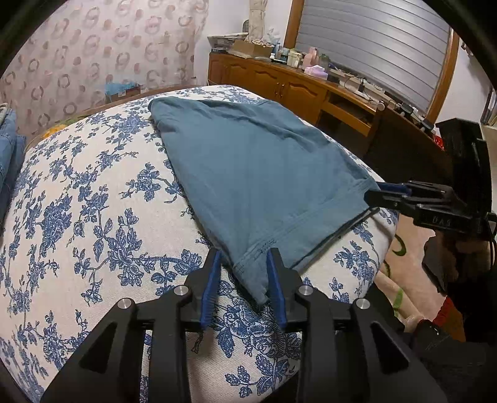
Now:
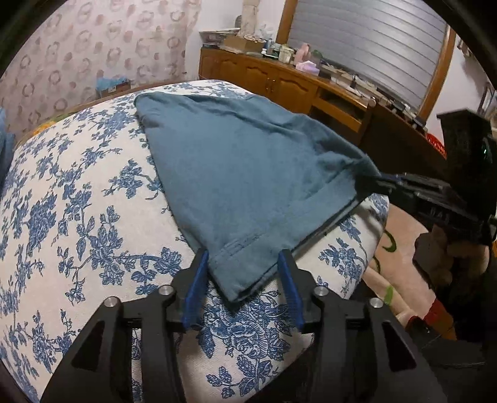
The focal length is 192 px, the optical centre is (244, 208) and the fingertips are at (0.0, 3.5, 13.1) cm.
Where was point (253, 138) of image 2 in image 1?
[267, 143]
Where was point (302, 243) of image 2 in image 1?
[318, 246]
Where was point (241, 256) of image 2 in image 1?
[261, 259]
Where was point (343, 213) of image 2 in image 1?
[356, 220]
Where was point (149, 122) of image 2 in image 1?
[165, 127]
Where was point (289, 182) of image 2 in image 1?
[303, 187]
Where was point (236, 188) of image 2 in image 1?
[253, 192]
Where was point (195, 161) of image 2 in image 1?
[212, 165]
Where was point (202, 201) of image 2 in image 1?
[220, 205]
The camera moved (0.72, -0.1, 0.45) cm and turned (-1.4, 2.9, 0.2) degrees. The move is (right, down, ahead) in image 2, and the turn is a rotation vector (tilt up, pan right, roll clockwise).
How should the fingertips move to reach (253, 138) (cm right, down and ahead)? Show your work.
Same point in image 1: (267, 143)
Lens distortion: small
Corrected for the turn = (267, 143) rotated by (1.4, -2.9, -0.2) degrees = (257, 138)
Shift in x = 257 − 253 = 4 px, too small to triangulate
Estimated depth ≈ 22.5 cm
Right of the camera ≈ 1.1 cm
Down from the camera ≈ -8.7 cm
From the fingertips = (right, down, depth) − fingertips = (1.1, -8.7, 22.5) − (0.0, 3.5, 13.1) = (1.1, -12.2, 9.4) cm
If I closed now, would that point be between the fingertips? no
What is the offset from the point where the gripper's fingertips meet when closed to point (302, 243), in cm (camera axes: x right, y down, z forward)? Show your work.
Same point in image 1: (318, 246)
Lens distortion: small
Corrected for the turn = (318, 246) rotated by (1.4, -2.9, -0.2) degrees = (307, 240)
Shift in x = 307 − 302 = 5 px, too small to triangulate
Estimated depth ≈ 14.5 cm
Right of the camera ≈ 4.6 cm
Down from the camera ≈ 2.7 cm
From the fingertips = (right, down, depth) − fingertips = (4.6, 2.7, 14.5) − (0.0, 3.5, 13.1) = (4.6, -0.8, 1.4) cm
If I closed now, would that point be between the fingertips? no
